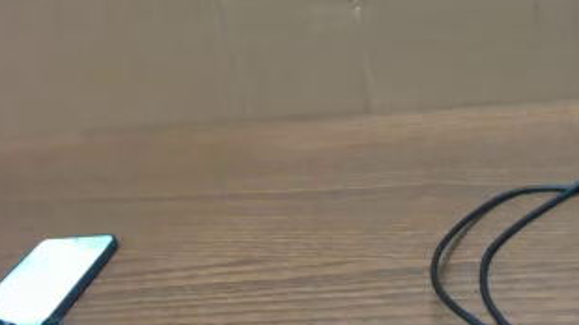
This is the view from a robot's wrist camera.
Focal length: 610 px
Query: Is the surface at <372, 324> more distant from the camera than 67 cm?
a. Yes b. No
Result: b
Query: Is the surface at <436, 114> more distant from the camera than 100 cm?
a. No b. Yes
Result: a
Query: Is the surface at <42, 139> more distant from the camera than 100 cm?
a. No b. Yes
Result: a
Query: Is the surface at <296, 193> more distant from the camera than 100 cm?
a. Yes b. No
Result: b
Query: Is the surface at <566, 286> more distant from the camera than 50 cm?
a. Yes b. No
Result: b
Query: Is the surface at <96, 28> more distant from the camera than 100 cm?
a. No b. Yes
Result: a
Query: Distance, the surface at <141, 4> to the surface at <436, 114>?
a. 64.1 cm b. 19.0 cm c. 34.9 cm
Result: c
